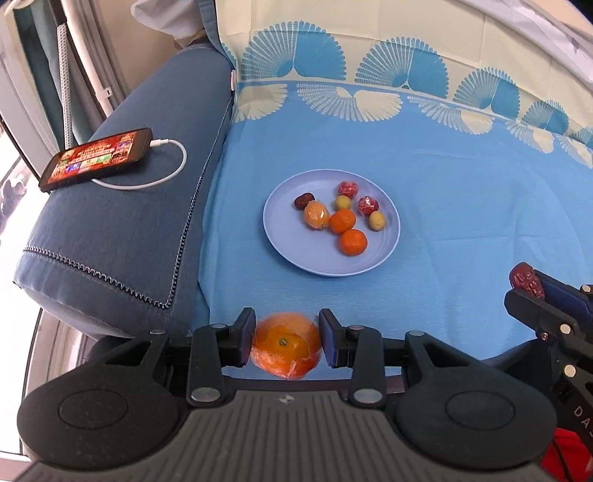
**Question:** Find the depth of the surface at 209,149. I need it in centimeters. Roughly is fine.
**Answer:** 46 centimeters.

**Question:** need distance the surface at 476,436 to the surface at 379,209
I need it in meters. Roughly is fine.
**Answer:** 0.40 meters.

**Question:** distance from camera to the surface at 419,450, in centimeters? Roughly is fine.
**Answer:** 4 centimeters.

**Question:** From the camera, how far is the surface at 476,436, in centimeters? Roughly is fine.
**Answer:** 4 centimeters.

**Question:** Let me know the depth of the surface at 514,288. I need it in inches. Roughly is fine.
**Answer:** 5 inches.

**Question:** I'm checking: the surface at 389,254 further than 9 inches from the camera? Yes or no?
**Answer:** Yes.

